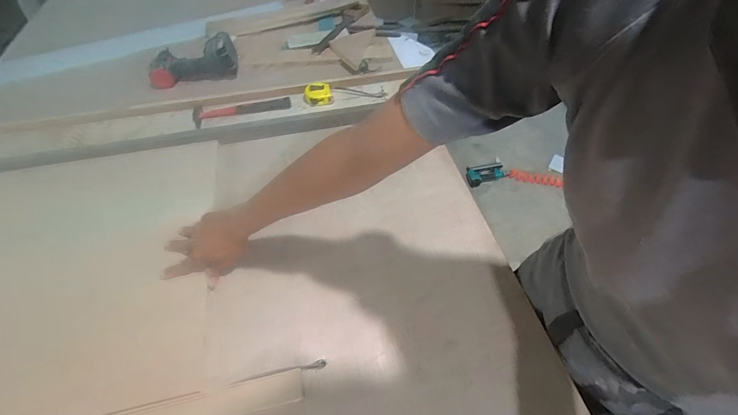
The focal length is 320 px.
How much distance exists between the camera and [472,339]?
1.683 feet

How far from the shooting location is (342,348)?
0.504 meters

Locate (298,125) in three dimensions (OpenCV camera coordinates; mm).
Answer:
(-177, -205, 801)

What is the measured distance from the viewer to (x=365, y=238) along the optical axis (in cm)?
62.9

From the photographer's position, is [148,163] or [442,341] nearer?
[442,341]

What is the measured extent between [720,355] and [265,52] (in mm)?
1196

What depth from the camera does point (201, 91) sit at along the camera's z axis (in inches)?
37.19

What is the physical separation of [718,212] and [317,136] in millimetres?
747

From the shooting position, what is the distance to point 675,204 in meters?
0.199

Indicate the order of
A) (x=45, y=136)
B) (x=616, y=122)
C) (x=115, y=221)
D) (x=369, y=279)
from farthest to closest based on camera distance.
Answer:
(x=45, y=136) → (x=115, y=221) → (x=369, y=279) → (x=616, y=122)

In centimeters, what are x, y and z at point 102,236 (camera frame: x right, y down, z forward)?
(-55.0, 6.0, 65.7)

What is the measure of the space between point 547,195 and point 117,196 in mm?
1844

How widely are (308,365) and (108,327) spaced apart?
31.5 cm

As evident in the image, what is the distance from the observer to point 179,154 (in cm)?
76.1

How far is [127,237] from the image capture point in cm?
65.0

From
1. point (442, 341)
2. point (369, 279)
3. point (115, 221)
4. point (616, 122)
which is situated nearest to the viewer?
point (616, 122)

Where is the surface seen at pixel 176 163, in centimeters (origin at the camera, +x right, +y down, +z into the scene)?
(-45.5, -10.5, 75.5)

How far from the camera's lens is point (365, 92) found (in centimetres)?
88.1

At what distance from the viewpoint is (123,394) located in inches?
17.85

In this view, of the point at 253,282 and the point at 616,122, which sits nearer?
the point at 616,122

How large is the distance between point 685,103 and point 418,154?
19.8 centimetres

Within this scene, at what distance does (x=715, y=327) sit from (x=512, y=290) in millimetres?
326

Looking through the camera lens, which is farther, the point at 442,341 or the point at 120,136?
the point at 120,136
